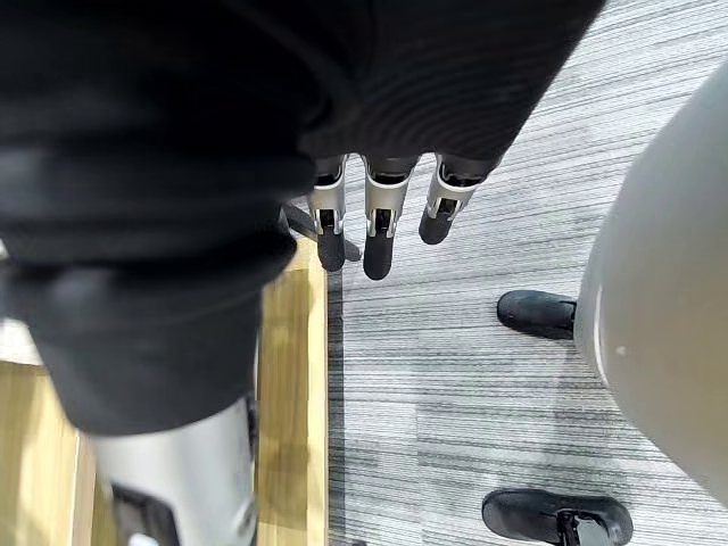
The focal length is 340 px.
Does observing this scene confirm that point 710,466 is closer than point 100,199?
No

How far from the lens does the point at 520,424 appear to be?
20.13 inches

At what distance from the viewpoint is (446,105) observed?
6.1cm

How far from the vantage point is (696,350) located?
118 mm

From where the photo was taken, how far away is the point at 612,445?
0.46 meters

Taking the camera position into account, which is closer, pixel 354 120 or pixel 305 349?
pixel 354 120

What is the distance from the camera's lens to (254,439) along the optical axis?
7.4cm

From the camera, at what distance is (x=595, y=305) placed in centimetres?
16.6

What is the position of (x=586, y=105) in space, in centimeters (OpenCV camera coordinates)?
(36.5, -28.5, 53.6)

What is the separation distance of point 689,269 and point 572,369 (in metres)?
0.44

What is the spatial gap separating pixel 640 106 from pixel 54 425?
80.1cm

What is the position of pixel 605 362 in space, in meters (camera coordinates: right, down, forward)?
(0.121, 0.037, 0.164)

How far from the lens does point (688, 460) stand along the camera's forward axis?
137 mm

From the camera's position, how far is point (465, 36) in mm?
48

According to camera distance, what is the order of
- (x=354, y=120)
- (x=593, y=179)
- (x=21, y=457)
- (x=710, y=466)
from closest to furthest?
1. (x=354, y=120)
2. (x=710, y=466)
3. (x=21, y=457)
4. (x=593, y=179)

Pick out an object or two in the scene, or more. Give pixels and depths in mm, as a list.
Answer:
- grey carpeted floor (478, 375): 545 mm

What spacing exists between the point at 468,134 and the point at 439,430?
568 mm

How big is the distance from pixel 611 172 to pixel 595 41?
229mm
